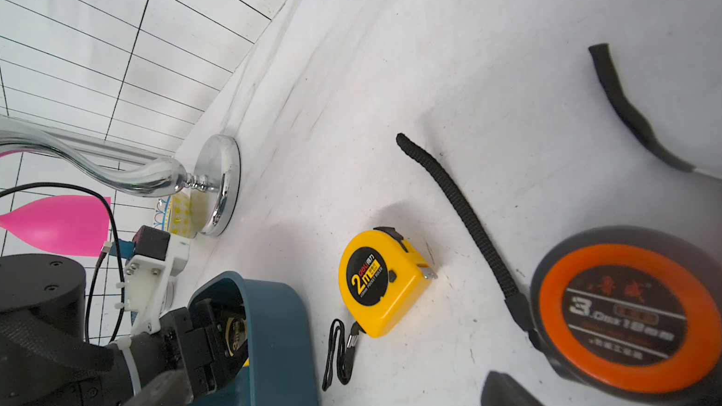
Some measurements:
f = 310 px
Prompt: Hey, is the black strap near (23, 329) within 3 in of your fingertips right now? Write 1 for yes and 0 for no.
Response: 0

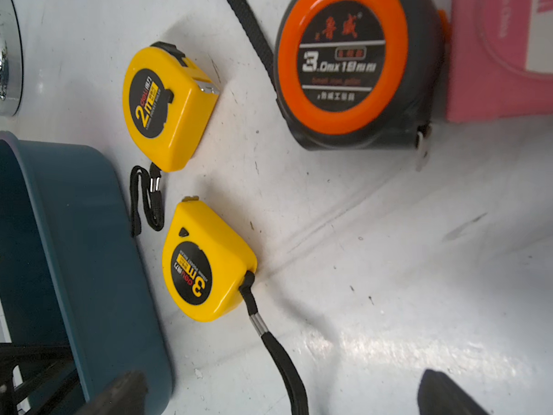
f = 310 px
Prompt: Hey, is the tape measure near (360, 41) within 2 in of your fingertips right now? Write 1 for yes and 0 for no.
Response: 0

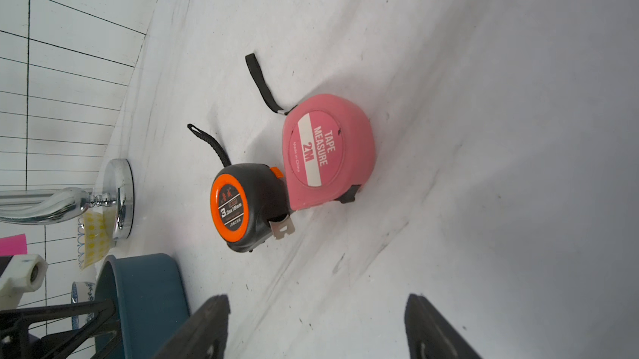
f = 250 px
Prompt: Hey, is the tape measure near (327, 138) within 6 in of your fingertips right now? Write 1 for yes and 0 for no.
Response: 1

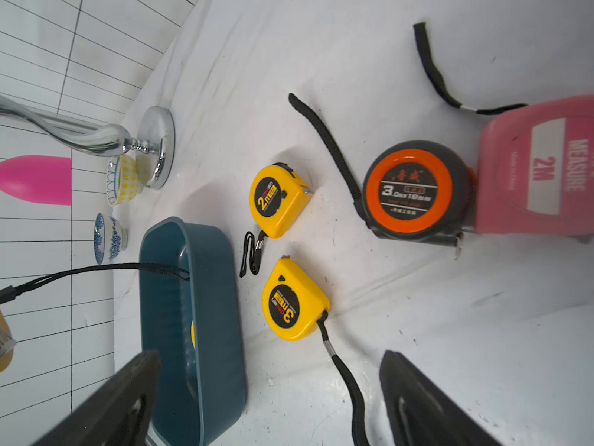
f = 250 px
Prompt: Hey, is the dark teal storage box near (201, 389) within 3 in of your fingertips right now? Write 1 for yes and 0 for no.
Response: 0

